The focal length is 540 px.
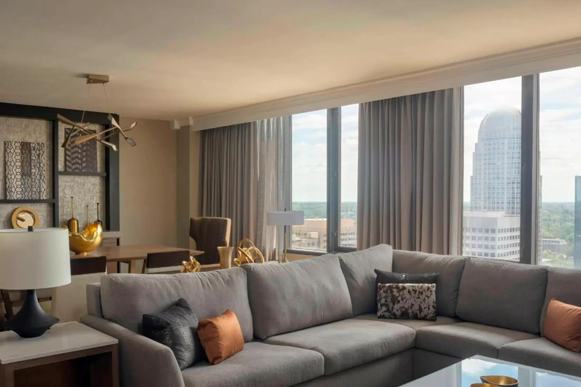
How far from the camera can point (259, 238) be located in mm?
7350

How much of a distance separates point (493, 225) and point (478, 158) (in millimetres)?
650

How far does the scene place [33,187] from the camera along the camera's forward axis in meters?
6.97

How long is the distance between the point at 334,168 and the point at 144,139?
3.23 m

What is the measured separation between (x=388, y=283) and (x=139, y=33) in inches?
105

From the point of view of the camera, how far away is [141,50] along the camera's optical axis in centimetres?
434

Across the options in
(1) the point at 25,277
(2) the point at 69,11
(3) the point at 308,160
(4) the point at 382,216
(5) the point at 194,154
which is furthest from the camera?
(5) the point at 194,154

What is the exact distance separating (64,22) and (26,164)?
3.92 m

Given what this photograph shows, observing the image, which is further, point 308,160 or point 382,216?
point 308,160

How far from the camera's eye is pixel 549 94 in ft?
16.0

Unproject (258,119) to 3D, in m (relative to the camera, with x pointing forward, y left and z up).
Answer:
(7.17, 0.43, 0.99)

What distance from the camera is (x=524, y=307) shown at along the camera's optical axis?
3.80m

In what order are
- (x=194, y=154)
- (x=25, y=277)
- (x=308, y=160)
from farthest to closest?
(x=194, y=154), (x=308, y=160), (x=25, y=277)

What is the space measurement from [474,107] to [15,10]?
4.05m

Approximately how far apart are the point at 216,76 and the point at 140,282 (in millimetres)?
2919

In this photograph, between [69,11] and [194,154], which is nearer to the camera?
[69,11]

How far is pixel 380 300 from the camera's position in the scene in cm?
417

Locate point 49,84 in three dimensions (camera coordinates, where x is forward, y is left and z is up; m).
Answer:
(5.55, 2.54, 1.16)

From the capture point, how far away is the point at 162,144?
844cm

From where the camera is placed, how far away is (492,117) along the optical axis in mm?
5204

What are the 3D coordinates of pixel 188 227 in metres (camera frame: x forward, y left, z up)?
(8.35, 1.61, -0.53)

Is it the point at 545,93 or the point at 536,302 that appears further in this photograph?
the point at 545,93

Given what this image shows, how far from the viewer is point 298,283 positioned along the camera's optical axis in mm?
3760
